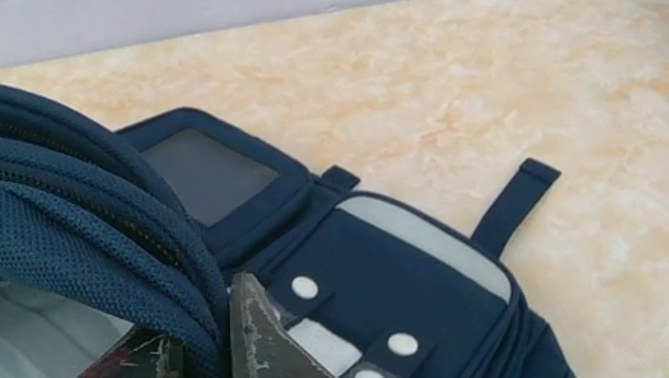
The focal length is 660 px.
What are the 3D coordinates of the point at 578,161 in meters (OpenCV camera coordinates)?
(0.172, -0.020, 0.500)

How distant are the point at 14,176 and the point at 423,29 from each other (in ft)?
1.700

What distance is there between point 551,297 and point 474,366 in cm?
12.6

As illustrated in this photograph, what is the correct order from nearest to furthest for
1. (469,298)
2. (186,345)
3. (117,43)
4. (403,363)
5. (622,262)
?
(186,345) → (403,363) → (469,298) → (622,262) → (117,43)

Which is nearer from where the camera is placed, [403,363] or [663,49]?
[403,363]

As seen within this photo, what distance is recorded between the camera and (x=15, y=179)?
11.9cm

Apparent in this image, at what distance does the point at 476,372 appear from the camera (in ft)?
1.076

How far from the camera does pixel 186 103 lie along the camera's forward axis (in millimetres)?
563

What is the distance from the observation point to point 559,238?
0.459 metres

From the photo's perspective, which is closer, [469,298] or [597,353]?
[469,298]

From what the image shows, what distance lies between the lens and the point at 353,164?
1.668 ft

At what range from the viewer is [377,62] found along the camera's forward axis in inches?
22.73

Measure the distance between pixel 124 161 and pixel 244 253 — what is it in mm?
263

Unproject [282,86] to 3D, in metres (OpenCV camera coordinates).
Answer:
(-0.047, -0.088, 0.567)

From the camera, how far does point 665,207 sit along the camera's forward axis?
47.0 centimetres

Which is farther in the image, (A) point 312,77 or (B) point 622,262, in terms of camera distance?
(A) point 312,77

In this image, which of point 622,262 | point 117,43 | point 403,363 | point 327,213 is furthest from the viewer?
point 117,43

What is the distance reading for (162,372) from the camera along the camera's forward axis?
0.281 ft

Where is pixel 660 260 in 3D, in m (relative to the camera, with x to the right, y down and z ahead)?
(0.203, 0.045, 0.446)

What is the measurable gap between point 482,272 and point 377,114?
20.3 cm

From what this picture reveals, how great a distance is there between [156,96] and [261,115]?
102mm

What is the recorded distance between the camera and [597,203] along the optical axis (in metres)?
0.475

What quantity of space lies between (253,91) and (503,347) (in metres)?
0.317
